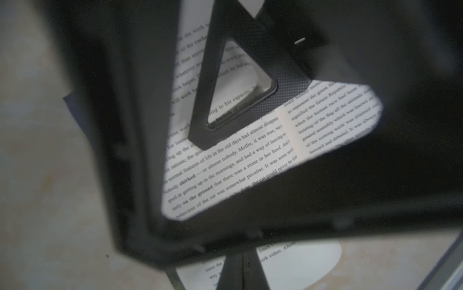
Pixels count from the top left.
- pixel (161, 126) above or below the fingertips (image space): above
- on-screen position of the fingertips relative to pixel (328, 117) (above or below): below
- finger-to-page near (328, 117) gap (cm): 12
